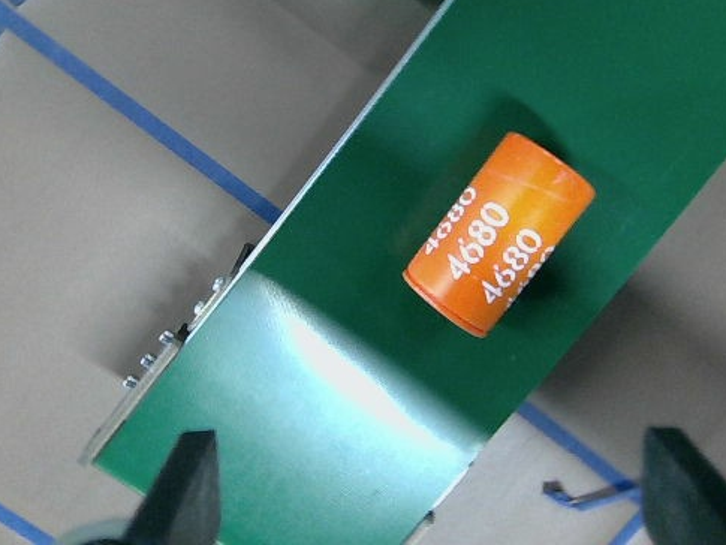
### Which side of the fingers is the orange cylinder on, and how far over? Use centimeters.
4.8 cm to the right.

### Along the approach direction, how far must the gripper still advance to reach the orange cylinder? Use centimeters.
Around 13.8 cm.

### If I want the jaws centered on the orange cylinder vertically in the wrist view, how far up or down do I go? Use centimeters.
3.8 cm up.

